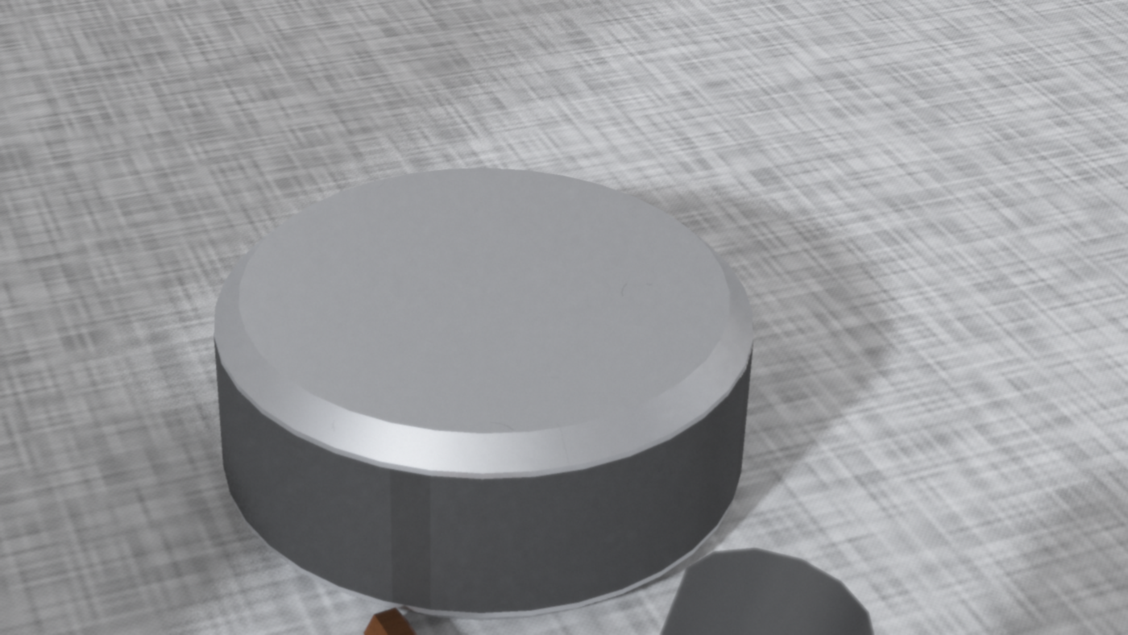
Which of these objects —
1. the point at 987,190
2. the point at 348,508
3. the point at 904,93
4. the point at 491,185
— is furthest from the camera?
the point at 904,93

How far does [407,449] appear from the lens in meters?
0.308

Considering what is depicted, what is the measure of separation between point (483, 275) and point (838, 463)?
2.73 inches

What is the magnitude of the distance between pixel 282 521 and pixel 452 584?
0.029 metres

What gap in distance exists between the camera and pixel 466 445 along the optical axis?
0.307 m

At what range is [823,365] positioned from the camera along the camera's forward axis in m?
0.386

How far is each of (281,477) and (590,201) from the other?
0.076 m

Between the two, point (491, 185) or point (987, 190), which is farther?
point (987, 190)

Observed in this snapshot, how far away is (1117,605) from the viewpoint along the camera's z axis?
13.14 inches

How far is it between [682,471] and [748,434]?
0.158 ft

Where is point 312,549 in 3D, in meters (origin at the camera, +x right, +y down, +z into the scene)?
(-0.038, 0.035, 0.324)

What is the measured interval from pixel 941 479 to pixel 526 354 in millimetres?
80

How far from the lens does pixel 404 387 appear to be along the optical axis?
1.038ft

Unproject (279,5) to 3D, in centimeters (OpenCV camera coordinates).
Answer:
(-6.6, -7.3, 50.4)

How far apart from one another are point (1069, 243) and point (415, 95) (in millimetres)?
143

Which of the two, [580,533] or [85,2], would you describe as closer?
[580,533]

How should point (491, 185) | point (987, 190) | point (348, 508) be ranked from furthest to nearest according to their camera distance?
point (987, 190)
point (491, 185)
point (348, 508)

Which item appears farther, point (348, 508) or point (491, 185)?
point (491, 185)

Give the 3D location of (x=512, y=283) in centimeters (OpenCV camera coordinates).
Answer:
(-0.8, -0.5, 34.1)

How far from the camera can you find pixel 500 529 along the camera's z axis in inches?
12.28

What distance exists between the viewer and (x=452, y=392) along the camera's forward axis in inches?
12.42

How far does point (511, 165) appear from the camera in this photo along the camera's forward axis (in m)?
0.444

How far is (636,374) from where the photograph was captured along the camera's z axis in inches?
12.63
